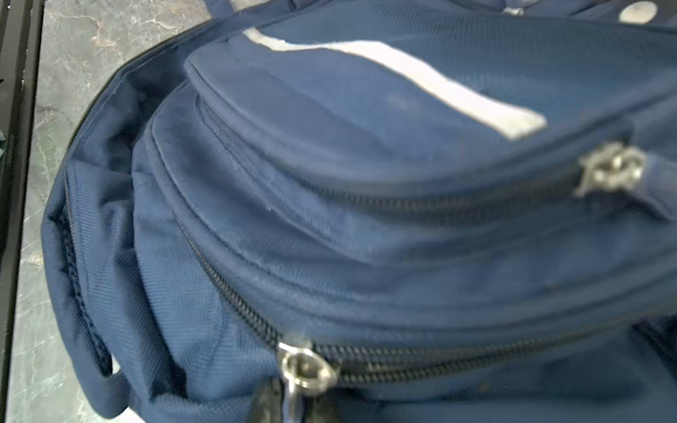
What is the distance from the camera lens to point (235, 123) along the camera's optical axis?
11.7cm

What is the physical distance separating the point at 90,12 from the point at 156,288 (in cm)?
42.1

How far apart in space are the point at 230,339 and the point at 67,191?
12.3 cm

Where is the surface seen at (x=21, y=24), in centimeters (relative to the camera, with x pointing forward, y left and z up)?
(36.5, 36.9, 20.4)

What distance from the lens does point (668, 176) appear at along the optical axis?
9.0cm

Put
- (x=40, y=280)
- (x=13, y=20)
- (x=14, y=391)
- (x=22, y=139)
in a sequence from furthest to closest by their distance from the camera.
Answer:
(x=13, y=20)
(x=22, y=139)
(x=40, y=280)
(x=14, y=391)

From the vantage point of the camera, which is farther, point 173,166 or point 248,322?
point 173,166

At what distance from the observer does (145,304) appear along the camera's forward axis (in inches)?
4.92

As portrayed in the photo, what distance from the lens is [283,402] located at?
0.266ft

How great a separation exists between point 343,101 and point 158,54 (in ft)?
0.548

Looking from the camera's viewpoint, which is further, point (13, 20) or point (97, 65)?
point (13, 20)

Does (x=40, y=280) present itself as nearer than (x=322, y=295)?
No

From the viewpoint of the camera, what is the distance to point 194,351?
0.110 meters

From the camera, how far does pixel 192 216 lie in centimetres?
11.4

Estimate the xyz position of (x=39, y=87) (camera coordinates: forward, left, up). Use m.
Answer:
(0.320, 0.301, 0.116)

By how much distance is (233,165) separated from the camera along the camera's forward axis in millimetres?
129

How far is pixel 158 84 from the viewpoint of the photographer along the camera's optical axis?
0.702 ft

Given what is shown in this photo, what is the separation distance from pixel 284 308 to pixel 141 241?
69 millimetres

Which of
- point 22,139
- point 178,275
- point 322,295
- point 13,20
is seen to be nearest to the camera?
point 322,295

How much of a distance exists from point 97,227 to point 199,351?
3.05 inches

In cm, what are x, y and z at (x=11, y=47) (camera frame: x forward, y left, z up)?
(34.7, 36.3, 17.0)

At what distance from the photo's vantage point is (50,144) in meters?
0.285
